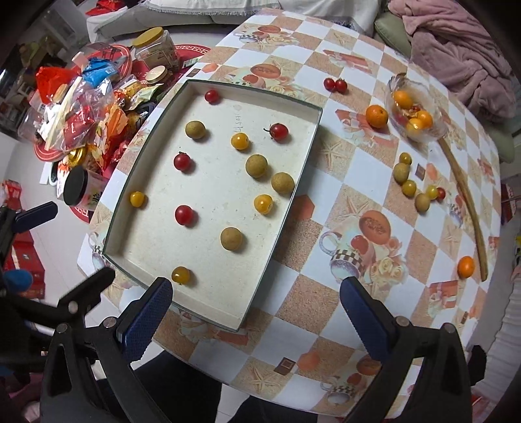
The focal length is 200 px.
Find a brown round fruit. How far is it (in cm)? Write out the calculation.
Pixel: (230, 235)
Endpoints: (231, 227), (231, 250)
Apparent size = 250 - 227 = 23 px
Physical size ≈ 2.6 cm
Depth = focal length × physical size / apparent size = 200 × 2.6 / 23 = 22.6 cm
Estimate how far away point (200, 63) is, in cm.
28.3
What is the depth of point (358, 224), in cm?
23.0
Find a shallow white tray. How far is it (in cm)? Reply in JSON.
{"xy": [145, 243], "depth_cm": 24.3}
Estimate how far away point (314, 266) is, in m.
0.229
